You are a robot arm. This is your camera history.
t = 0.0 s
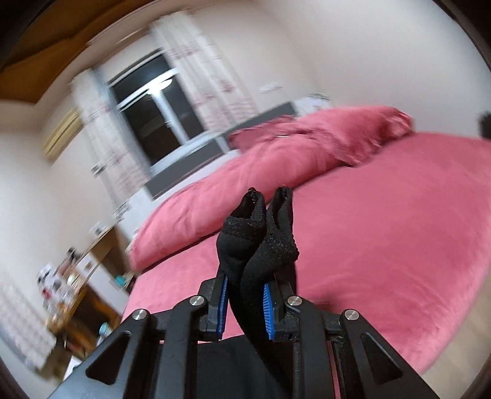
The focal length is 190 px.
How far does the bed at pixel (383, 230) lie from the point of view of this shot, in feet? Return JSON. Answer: {"estimate_ft": 1.2}
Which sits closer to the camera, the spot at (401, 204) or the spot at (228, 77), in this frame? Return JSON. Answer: {"estimate": "spot at (401, 204)"}
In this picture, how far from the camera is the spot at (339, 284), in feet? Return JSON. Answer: {"estimate_ft": 1.1}
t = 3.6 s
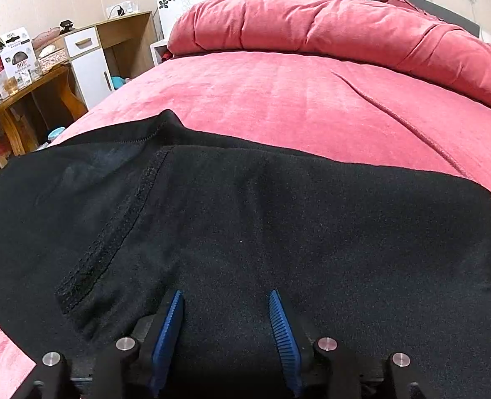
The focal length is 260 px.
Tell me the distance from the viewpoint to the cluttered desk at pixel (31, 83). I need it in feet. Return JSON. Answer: {"estimate_ft": 2.7}
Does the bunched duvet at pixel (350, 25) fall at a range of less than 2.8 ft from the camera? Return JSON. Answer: {"estimate": true}
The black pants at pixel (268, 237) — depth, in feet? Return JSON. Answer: {"estimate_ft": 0.4}
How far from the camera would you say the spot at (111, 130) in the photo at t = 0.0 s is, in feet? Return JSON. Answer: {"estimate_ft": 5.1}
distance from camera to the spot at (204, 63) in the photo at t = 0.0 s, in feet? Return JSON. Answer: {"estimate_ft": 5.1}
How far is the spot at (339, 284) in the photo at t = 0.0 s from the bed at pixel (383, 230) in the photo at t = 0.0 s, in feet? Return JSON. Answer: {"estimate_ft": 0.6}
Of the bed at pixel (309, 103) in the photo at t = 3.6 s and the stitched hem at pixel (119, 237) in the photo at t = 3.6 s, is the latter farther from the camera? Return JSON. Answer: {"estimate": false}
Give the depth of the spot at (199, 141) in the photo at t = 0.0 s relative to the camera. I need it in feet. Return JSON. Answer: {"estimate_ft": 6.5}
